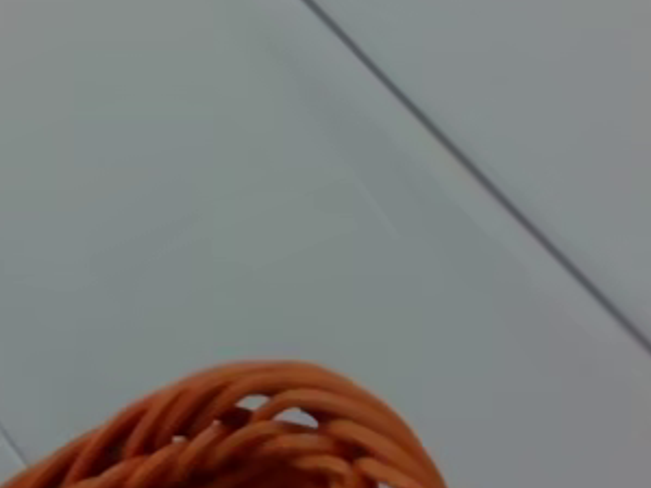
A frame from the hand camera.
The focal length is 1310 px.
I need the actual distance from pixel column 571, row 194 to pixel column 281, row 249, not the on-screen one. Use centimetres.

10.6

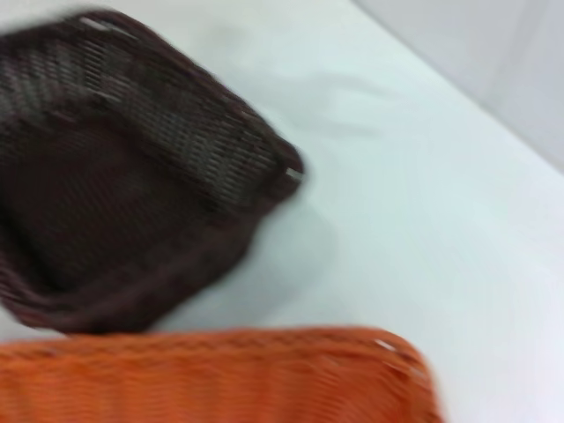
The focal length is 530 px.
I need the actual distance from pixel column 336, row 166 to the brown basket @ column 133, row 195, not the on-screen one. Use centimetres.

18.0

